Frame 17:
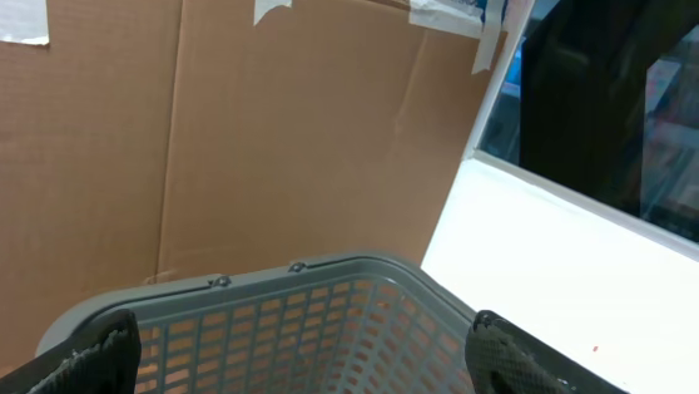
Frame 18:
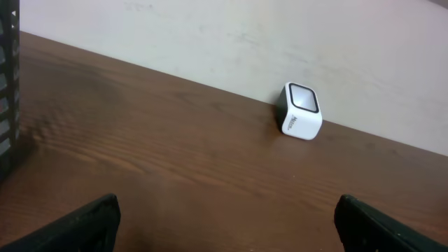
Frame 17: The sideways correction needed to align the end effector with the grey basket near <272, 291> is 32 mm left.
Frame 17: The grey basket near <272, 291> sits 458 mm from the camera.
